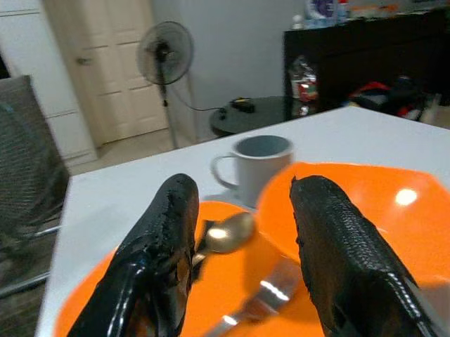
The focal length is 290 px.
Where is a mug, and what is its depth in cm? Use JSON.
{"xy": [259, 169], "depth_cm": 35.6}
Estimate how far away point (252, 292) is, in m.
0.26
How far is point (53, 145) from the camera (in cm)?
84.4
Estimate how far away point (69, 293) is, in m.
0.30
